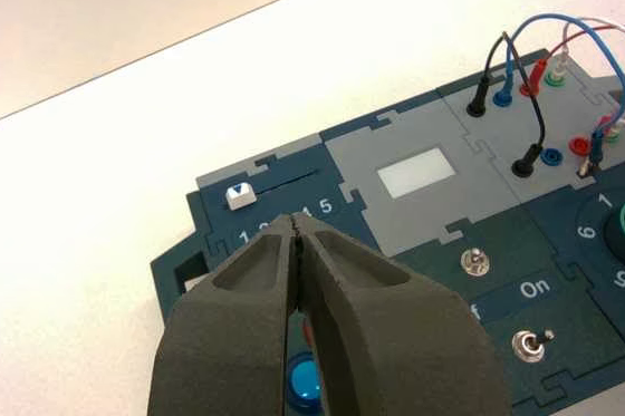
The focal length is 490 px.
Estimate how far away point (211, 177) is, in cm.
35.9
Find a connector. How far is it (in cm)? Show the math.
Position in the image: (523, 167)
Edges: (516, 175), (542, 147)
Apparent size = √((542 - 516)² + (175 - 147)²) = 38 px
True size ≈ 2.5 cm
Depth = focal length × true size / apparent size = 490 × 2.5 / 38 = 32.2 cm
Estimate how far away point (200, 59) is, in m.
0.512
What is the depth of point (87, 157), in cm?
46.4
